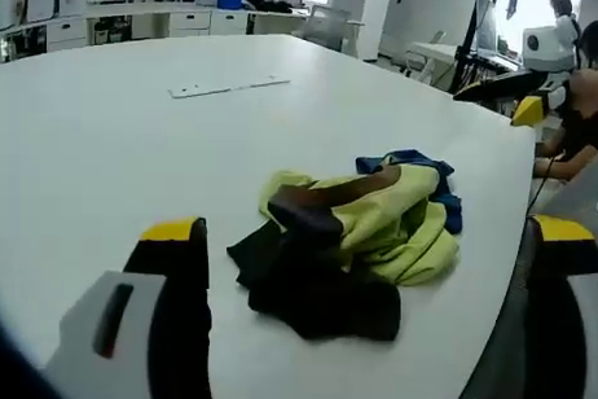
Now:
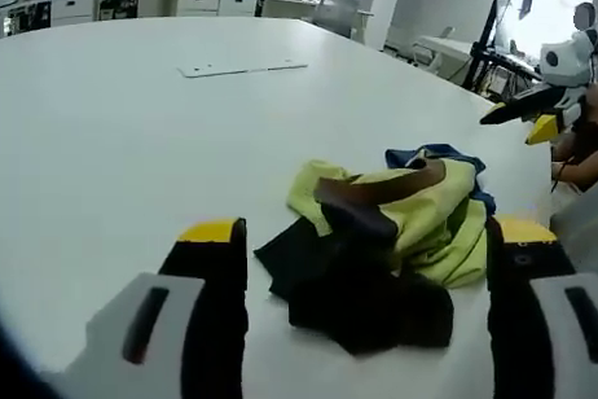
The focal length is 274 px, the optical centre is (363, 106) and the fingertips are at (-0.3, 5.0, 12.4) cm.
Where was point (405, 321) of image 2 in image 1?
[354, 316]
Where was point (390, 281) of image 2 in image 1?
[339, 277]
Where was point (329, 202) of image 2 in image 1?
[281, 206]
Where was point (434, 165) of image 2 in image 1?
[389, 170]
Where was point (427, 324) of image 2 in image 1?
[376, 319]
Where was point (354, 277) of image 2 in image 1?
[303, 271]
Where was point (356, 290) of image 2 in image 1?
[306, 283]
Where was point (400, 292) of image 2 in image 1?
[347, 289]
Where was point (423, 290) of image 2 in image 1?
[373, 288]
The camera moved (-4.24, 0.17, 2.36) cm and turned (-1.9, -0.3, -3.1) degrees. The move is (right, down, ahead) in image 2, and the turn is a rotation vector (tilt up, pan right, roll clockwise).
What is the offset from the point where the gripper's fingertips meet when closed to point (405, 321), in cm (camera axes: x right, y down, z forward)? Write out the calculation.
Same point in image 1: (354, 316)
Lens distortion: too large to triangulate
Depth ≈ 13.9 cm
Right of the camera ≈ 2.8 cm
Down from the camera ≈ 14.4 cm
Offset = (right, down, depth) − fingertips = (2.8, 14.4, 13.9) − (-0.3, 5.0, 12.4) = (3.1, 9.4, 1.5) cm
Between the fingers? no
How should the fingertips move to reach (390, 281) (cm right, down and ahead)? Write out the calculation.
Same point in image 1: (339, 277)
Lens distortion: too large to triangulate
Depth ≈ 15.8 cm
Right of the camera ≈ 1.8 cm
Down from the camera ≈ 12.0 cm
Offset = (right, down, depth) − fingertips = (1.8, 12.0, 15.8) − (-0.3, 5.0, 12.4) = (2.1, 7.0, 3.4) cm
Between the fingers? no
